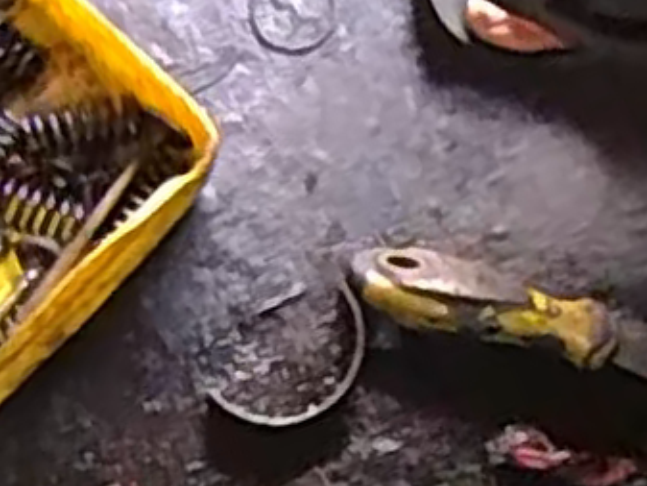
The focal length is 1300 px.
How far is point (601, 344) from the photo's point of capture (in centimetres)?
53.8

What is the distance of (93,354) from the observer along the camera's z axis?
55.1 centimetres

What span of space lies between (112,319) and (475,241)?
0.16 meters

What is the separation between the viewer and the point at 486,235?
56.8cm

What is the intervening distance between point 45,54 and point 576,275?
0.822 feet

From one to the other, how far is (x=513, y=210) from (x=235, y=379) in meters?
0.14

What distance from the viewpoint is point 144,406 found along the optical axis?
54.8 cm

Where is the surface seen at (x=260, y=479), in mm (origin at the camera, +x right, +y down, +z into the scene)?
(-27, 98, 545)

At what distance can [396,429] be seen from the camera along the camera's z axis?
1.816 ft

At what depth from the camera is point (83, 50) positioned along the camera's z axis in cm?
56.4

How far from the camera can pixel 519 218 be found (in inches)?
22.51

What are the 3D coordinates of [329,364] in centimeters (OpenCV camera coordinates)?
(0.2, 5.1, 55.7)

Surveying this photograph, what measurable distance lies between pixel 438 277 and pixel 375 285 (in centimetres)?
2.6

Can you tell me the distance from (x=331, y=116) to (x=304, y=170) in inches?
1.07

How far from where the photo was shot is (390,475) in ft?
1.80

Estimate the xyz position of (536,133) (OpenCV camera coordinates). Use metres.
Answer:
(0.093, -0.048, 0.580)

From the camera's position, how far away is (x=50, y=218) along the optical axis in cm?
55.1
